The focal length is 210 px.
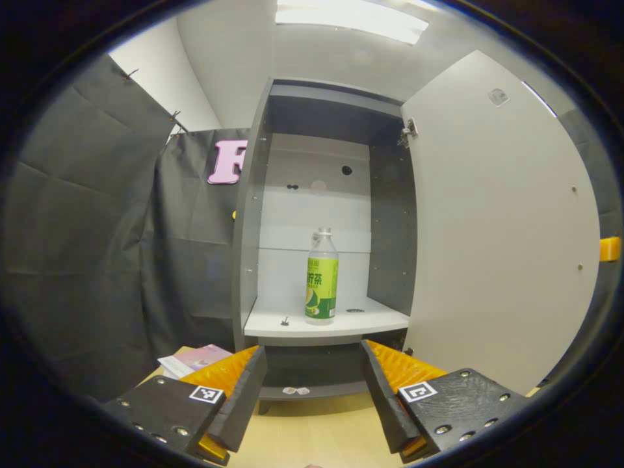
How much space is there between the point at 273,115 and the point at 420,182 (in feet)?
1.522

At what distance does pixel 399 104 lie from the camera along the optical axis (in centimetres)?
45.5

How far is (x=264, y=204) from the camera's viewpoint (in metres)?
0.636

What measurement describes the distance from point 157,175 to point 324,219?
3.377 ft

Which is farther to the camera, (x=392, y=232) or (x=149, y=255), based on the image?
(x=149, y=255)

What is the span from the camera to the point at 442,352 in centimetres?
26.7

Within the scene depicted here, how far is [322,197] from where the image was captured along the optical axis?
676 millimetres

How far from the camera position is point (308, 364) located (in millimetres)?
483

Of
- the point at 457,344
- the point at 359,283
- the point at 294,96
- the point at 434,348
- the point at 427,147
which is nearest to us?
the point at 457,344

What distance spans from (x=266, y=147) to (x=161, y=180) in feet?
2.726

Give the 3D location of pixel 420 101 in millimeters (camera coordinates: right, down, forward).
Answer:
(263, -360, 349)

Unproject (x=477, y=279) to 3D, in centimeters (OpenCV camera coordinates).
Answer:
(25.6, 7.9, 23.8)

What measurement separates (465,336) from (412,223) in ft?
1.011

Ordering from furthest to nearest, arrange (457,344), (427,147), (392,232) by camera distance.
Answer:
(392,232) > (427,147) > (457,344)

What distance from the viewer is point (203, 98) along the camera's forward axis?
6.368ft

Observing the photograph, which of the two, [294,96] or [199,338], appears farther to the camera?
[199,338]

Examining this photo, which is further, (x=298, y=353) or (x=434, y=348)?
(x=298, y=353)

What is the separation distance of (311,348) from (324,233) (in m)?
0.457

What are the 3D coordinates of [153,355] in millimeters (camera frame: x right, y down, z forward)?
(-843, 733, 670)

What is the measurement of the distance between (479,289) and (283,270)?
0.528 meters

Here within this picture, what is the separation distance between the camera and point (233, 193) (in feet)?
3.518

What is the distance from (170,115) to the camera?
0.973 m

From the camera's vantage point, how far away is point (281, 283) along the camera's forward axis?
625 mm
